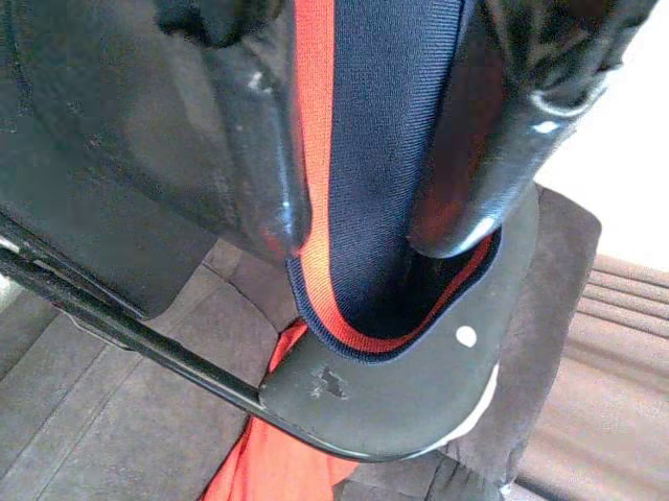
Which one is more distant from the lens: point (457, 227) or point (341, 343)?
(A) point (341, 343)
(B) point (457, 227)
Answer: A
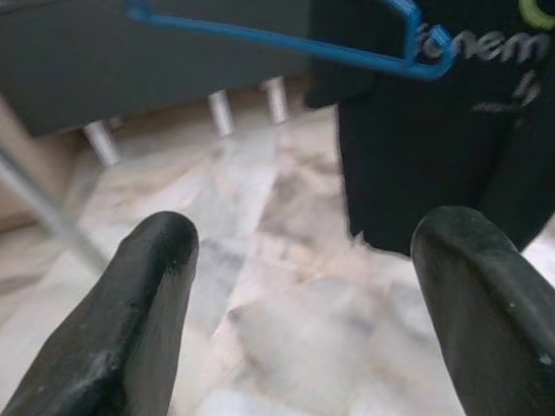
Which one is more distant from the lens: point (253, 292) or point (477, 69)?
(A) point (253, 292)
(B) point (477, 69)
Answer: A
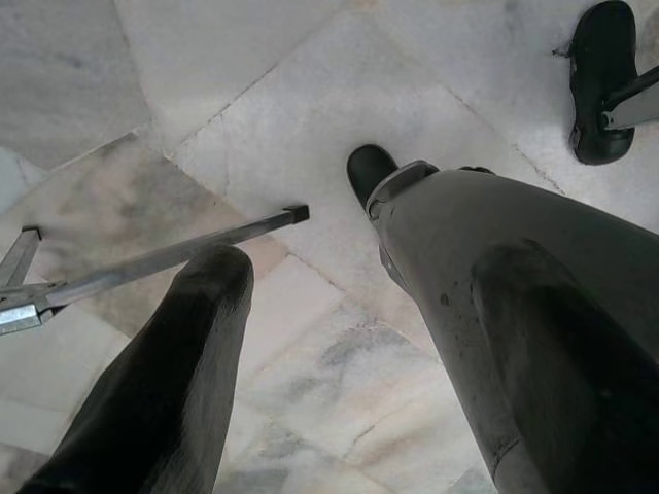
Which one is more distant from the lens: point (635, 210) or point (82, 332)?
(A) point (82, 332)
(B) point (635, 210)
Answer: A
